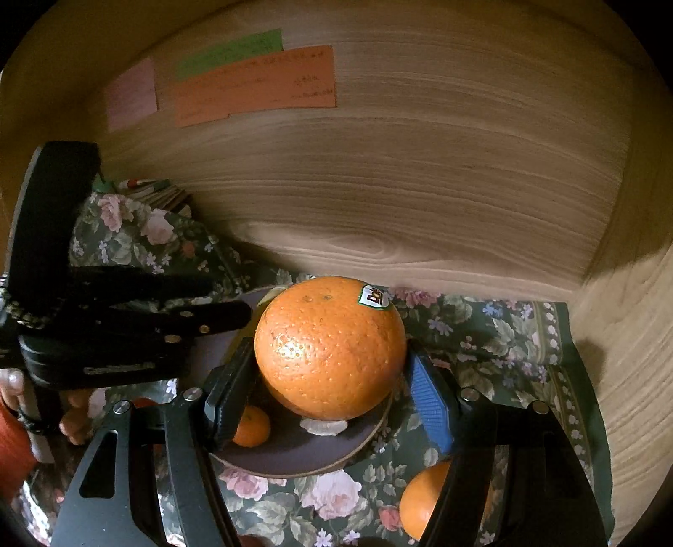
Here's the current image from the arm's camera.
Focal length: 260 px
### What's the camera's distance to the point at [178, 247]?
27.2 centimetres

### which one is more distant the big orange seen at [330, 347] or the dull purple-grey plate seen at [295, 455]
the dull purple-grey plate

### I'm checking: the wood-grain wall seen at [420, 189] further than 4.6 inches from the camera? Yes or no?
yes

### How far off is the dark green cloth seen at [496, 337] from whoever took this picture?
22.6 centimetres

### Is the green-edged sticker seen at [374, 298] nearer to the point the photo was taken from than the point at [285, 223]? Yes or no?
yes

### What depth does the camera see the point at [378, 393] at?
9.1 centimetres

